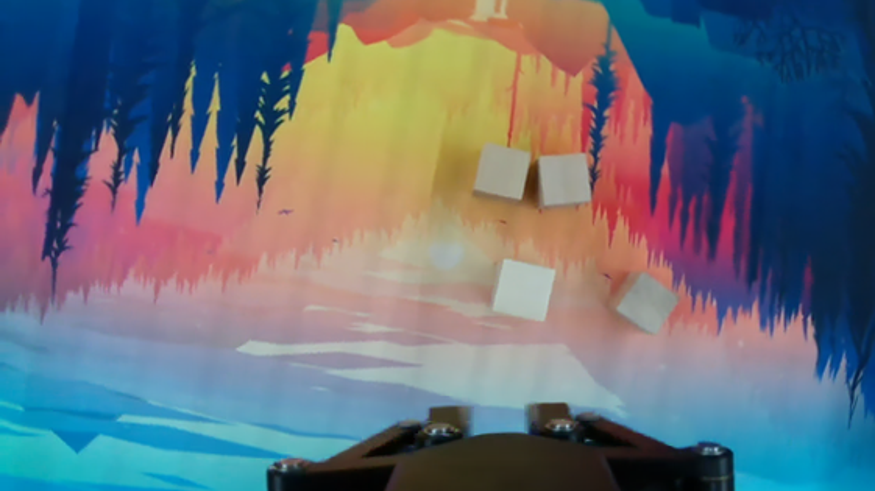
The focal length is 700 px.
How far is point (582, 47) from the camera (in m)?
0.47
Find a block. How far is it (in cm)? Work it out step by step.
Pixel: (521, 295)
Endpoints: (496, 284), (550, 296)
Size in pixels = √((550 - 496)² + (296 - 284)²) = 55 px
True size ≈ 3.1 cm
Distance from the camera = focal length · true size / size in pixels = 700 · 3.1 / 55 = 39.5 cm
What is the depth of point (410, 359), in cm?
44.4
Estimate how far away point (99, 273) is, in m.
0.43
